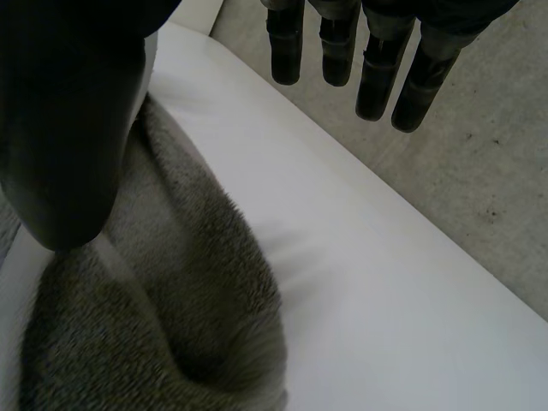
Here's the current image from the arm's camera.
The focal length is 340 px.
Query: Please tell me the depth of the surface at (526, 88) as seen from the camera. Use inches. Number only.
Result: 20.0
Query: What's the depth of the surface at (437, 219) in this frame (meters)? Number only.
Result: 0.604
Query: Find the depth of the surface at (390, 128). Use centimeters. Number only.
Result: 63.9
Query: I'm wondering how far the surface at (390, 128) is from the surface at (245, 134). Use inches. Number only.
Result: 11.5
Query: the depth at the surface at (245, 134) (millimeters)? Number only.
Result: 528
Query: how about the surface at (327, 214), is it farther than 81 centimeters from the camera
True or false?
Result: false
